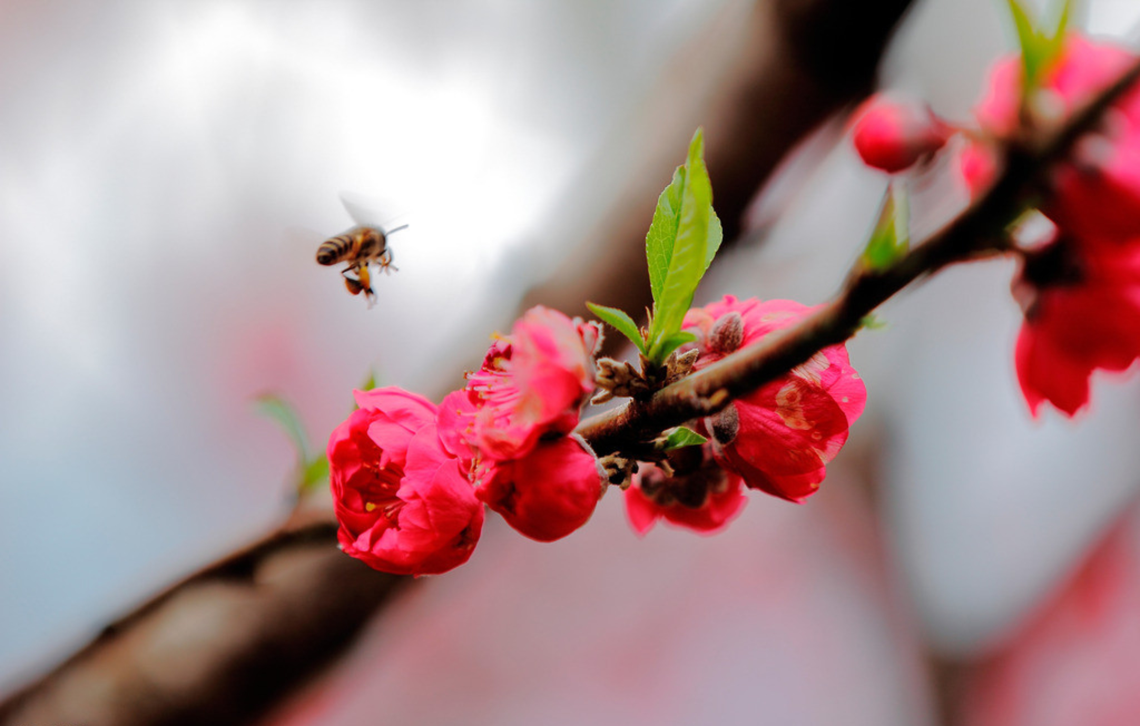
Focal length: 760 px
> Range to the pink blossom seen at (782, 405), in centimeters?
Approx. 12.2 centimeters
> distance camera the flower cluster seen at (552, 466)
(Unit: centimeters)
Approx. 11.4 centimeters
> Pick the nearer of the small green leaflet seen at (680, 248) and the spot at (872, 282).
The spot at (872, 282)
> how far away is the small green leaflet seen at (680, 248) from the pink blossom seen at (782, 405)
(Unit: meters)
Approx. 0.030 meters
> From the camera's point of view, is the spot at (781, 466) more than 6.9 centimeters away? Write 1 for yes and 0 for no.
1
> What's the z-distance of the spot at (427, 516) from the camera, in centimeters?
Approx. 11.9 centimeters
